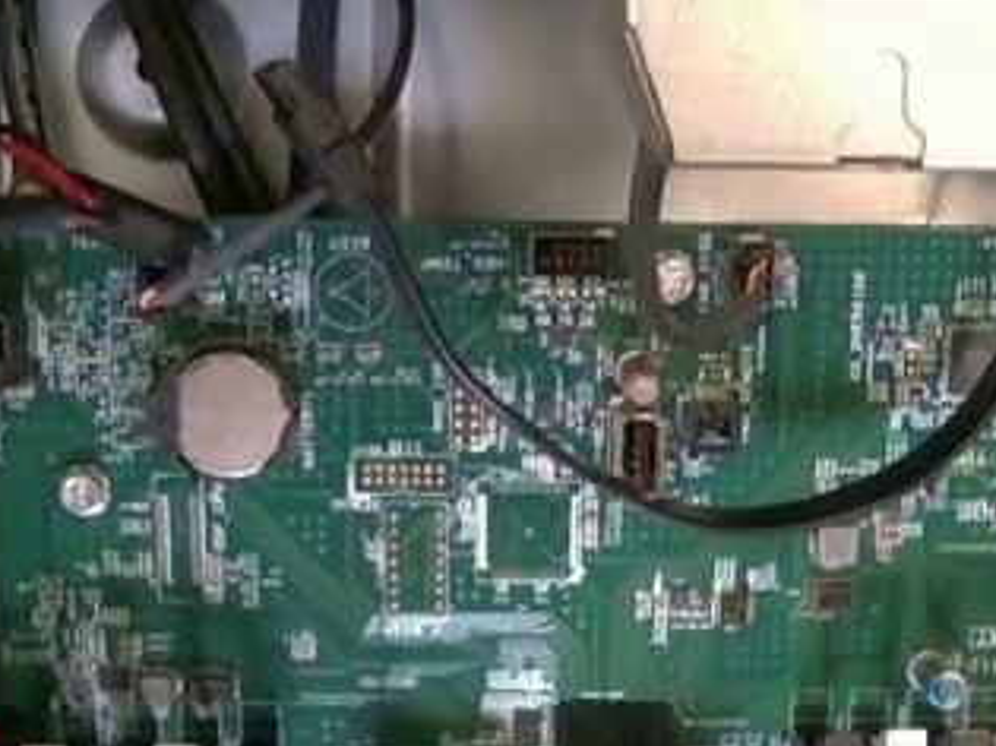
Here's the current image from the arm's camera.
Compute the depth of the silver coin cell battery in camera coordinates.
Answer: About 0.196 metres
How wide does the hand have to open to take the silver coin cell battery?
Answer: About 0.021 metres
